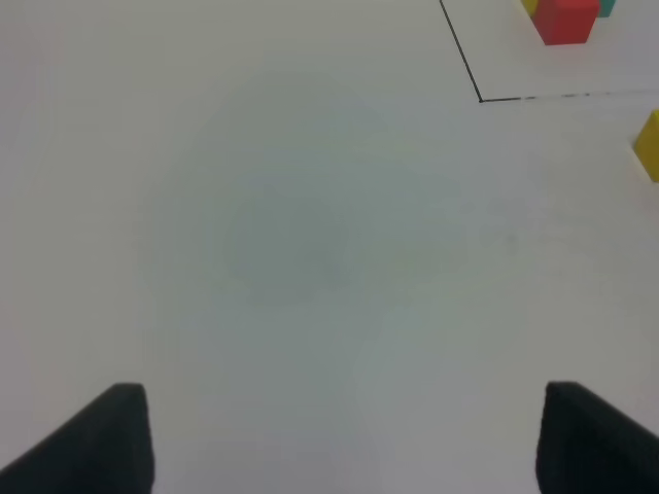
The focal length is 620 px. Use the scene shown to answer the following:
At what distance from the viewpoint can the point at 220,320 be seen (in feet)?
1.311

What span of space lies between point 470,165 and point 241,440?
10.66 inches

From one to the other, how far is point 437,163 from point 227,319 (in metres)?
0.207

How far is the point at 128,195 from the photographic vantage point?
46.2 centimetres

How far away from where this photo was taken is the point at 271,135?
50.3 centimetres

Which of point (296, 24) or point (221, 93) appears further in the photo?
point (296, 24)

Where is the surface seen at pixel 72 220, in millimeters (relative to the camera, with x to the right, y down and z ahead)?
(-181, -16, 446)

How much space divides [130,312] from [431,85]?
317mm

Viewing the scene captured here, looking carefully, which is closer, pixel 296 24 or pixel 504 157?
pixel 504 157

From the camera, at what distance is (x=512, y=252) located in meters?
0.438

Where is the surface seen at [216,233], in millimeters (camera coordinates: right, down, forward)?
(-79, -7, 442)

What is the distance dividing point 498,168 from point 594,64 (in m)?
0.173

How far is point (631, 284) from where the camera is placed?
0.424 meters

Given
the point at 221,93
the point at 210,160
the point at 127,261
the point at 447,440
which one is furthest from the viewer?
the point at 221,93

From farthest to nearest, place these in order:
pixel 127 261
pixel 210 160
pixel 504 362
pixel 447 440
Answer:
pixel 210 160, pixel 127 261, pixel 504 362, pixel 447 440

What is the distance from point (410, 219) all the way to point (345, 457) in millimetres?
179

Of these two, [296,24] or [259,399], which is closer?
[259,399]

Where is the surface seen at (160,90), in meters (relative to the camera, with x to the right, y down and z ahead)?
(-0.142, -0.130, 0.533)

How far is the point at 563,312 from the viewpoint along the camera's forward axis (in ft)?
1.344

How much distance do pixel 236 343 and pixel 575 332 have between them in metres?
0.214

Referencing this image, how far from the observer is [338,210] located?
45.7cm

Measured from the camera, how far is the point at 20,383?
0.370 m

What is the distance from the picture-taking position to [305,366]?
1.252ft
